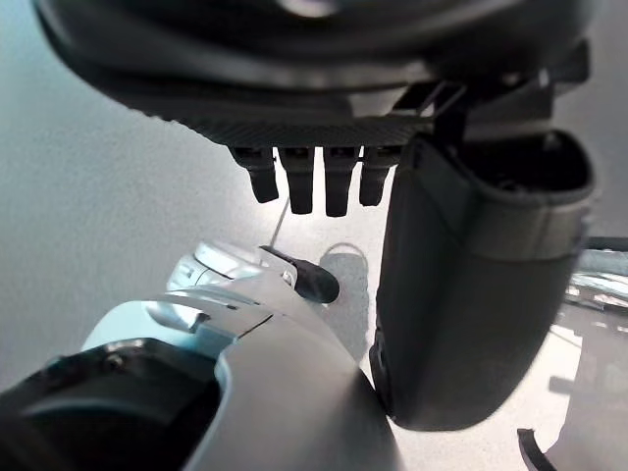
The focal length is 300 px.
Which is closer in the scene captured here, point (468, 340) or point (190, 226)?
point (468, 340)

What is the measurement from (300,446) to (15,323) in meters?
0.781

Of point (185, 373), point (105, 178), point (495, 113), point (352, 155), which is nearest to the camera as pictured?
point (495, 113)

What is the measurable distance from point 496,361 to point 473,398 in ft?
0.048

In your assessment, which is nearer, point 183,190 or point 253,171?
point 253,171

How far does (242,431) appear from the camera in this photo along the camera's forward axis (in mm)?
61

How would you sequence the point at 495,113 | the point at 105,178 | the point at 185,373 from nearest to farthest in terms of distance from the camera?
1. the point at 495,113
2. the point at 185,373
3. the point at 105,178

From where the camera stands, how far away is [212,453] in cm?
5.3

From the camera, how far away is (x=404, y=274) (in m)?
0.066

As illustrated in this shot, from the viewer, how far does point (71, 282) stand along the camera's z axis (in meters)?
0.570

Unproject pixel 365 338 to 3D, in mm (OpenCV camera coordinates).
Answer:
(72, 178, 575)

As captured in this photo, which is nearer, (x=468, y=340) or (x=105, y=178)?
(x=468, y=340)

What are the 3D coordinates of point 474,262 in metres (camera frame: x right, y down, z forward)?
(0.025, 0.003, 0.050)

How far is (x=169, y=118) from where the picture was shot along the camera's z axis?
0.196 ft

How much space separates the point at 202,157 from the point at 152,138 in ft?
0.338

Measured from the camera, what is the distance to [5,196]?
57.4 cm

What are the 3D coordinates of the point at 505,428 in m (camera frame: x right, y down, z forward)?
(0.342, 0.351, 0.573)

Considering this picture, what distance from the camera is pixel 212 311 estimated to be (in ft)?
0.334

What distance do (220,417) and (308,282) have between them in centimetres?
46.8

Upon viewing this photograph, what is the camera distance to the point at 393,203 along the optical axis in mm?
72

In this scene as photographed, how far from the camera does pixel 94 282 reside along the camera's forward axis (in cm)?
57.0

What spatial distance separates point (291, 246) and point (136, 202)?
1.013 ft
